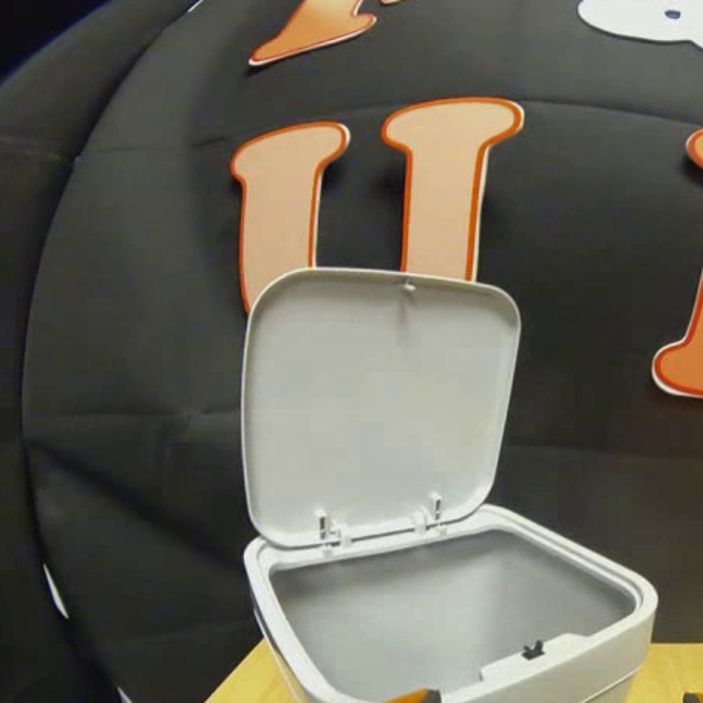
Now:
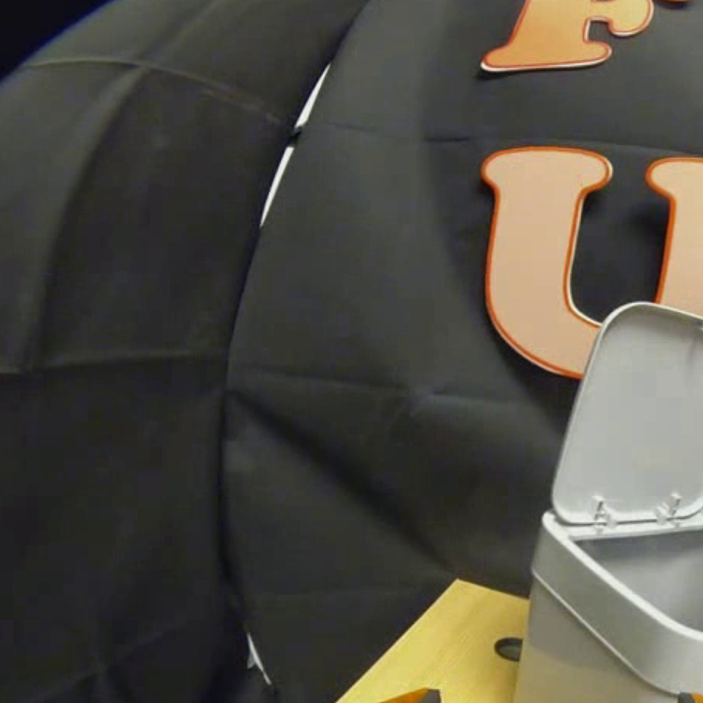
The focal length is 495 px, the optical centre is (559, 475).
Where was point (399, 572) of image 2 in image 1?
[230, 603]
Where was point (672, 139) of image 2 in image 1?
[427, 92]
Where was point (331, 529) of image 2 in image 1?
[148, 568]
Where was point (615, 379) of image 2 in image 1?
[297, 364]
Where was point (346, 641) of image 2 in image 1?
[201, 682]
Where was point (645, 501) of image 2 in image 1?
[391, 507]
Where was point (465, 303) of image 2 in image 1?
[225, 311]
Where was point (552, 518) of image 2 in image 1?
[261, 546]
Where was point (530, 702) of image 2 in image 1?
out of view
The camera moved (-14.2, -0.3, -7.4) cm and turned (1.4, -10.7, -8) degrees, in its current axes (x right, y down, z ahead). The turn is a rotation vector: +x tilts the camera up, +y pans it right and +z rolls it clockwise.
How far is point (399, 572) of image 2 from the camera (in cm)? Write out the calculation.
Same point in image 1: (230, 603)
Lens distortion: too large to triangulate
Depth ≈ 71.8 cm
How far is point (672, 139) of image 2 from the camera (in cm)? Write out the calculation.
Same point in image 1: (427, 92)
Lens distortion: too large to triangulate
Depth ≈ 43.2 cm
